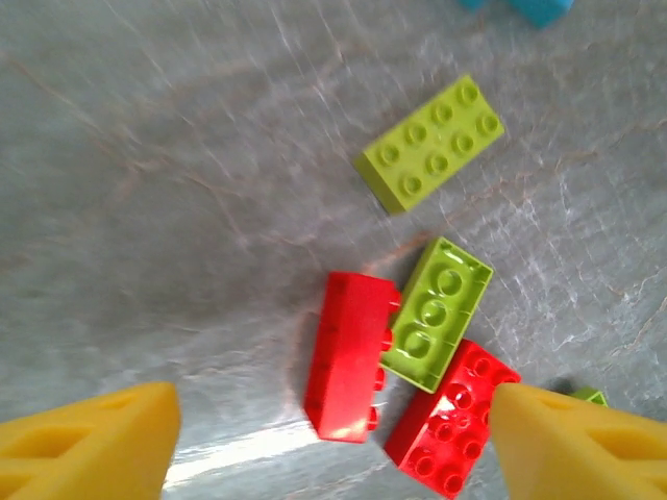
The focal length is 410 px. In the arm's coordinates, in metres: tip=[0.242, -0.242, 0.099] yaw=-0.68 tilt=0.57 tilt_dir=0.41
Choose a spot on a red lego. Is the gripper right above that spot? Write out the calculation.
Red lego: at (360, 302)
Where the gripper would land: (278, 339)
Error right in the picture ≈ 0.027 m
Error up in the picture ≈ 0.018 m
Picture right, in the arm's axes = (cos(yaw), sin(yaw)) = (cos(-0.68), sin(-0.68)) = (0.778, -0.629)
Picture up, in the arm's axes = (-sin(yaw), cos(yaw)) = (0.629, 0.778)
Move = error right × picture right + error up × picture up = 0.027 × (0.778, -0.629) + 0.018 × (0.629, 0.778) = (0.032, -0.003) m
Target = tip + move = (0.242, -0.242) + (0.032, -0.003) = (0.274, -0.245) m
Length of the move = √(0.032² + (-0.003)²) = 0.032 m
Lined up (within 0.02 m)? 0.032 ≥ 0.02, so no
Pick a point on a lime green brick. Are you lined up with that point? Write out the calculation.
Lime green brick: at (431, 145)
Where the gripper would land: (278, 339)
Error right in the picture ≈ 0.064 m
Error up in the picture ≈ 0.084 m
Picture right, in the arm's axes = (cos(yaw), sin(yaw)) = (cos(-0.68), sin(-0.68)) = (0.778, -0.629)
Picture up, in the arm's axes = (-sin(yaw), cos(yaw)) = (0.629, 0.778)
Move = error right × picture right + error up × picture up = 0.064 × (0.778, -0.629) + 0.084 × (0.629, 0.778) = (0.103, 0.025) m
Target = tip + move = (0.242, -0.242) + (0.103, 0.025) = (0.345, -0.217) m
Length of the move = √(0.103² + 0.025²) = 0.106 m
Lined up (within 0.02 m)? 0.106 ≥ 0.02, so no
